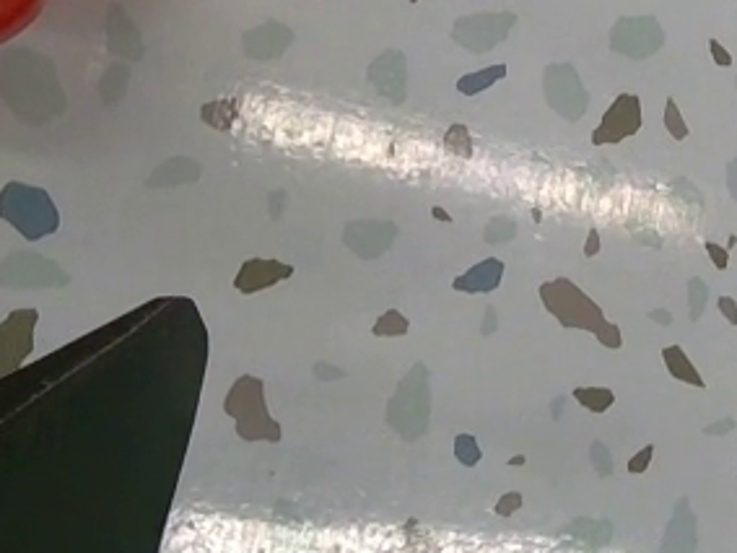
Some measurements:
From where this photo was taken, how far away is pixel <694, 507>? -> 31.2 centimeters
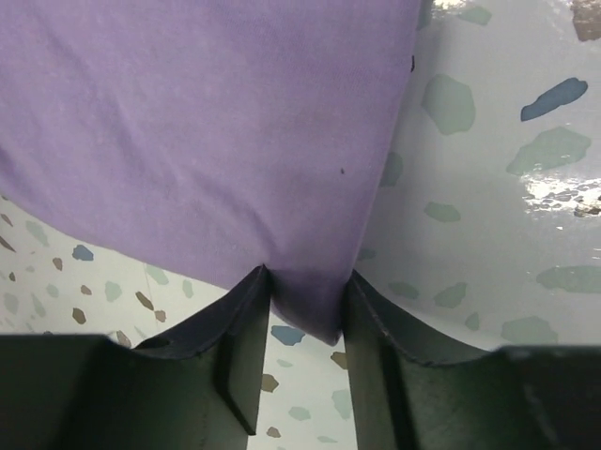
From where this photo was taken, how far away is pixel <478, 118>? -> 10.9 centimeters
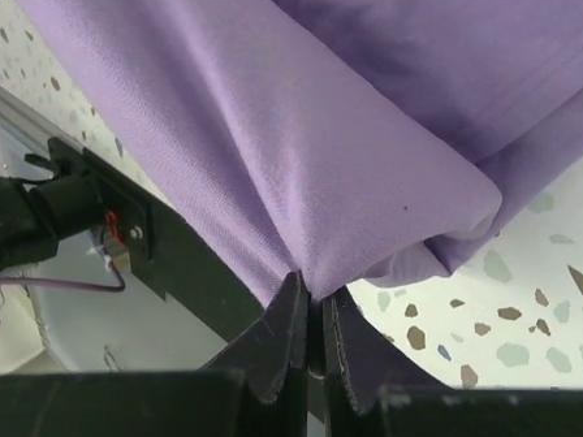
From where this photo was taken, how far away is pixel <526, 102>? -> 22.8 centimeters
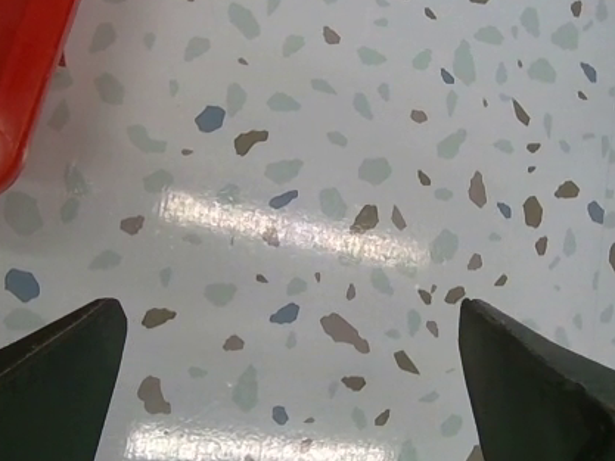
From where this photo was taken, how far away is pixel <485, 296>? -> 32.6 centimeters
